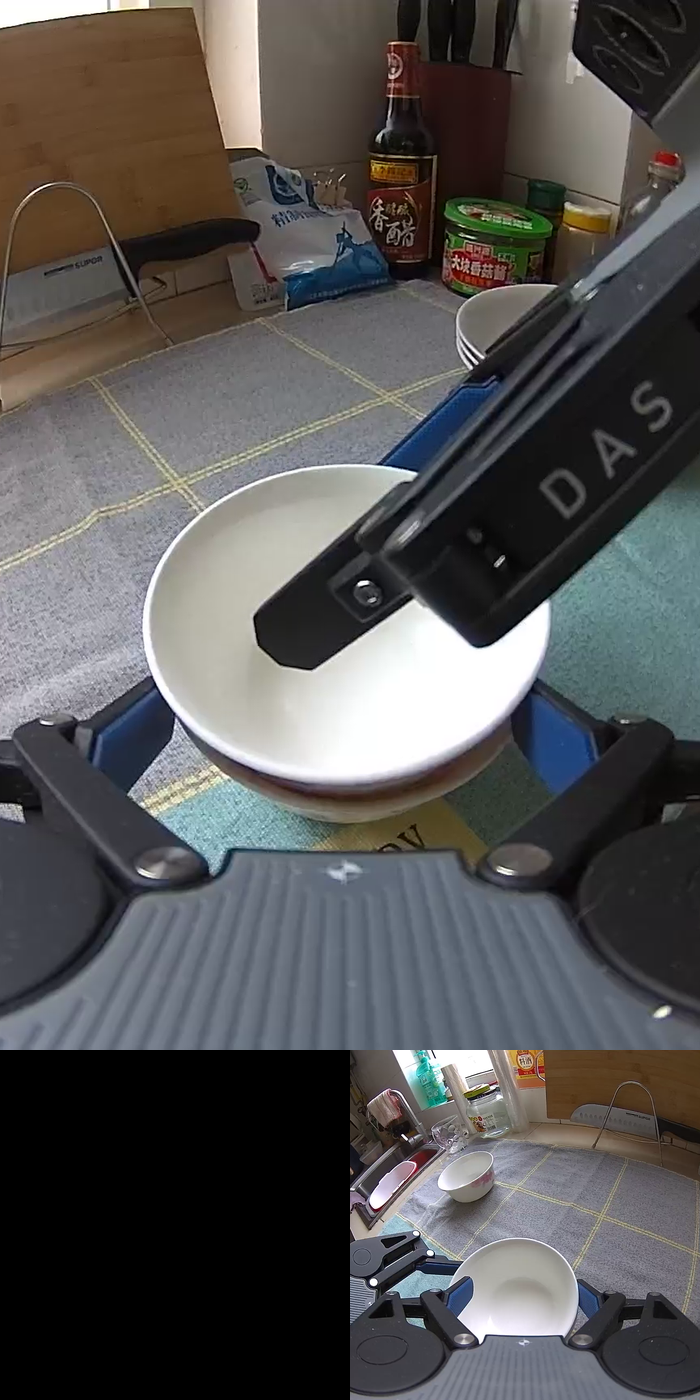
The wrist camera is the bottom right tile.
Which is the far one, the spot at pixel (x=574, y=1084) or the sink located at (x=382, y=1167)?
sink located at (x=382, y=1167)

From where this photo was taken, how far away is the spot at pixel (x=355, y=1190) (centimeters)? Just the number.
74.1

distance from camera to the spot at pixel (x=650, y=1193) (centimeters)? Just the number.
27.4

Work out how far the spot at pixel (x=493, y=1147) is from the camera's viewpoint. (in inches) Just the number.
18.4

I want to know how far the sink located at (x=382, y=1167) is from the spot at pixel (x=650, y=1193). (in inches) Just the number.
45.7

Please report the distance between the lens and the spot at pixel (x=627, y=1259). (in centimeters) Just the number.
22.2

